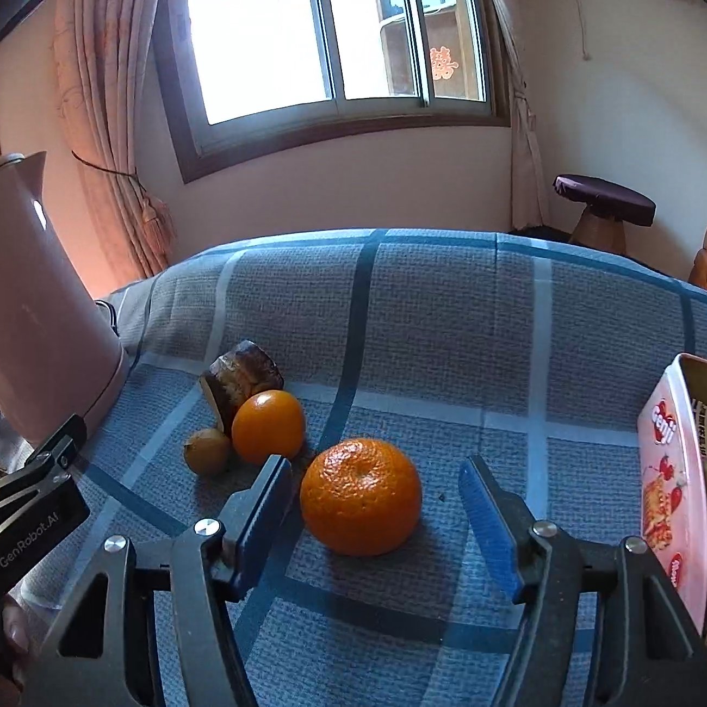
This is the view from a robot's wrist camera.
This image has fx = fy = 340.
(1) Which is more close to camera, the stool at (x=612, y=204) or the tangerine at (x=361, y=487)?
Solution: The tangerine, it seems.
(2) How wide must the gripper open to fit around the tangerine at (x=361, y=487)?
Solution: Something like 4.4 cm.
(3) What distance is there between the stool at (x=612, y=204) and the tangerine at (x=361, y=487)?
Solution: 183.7 cm
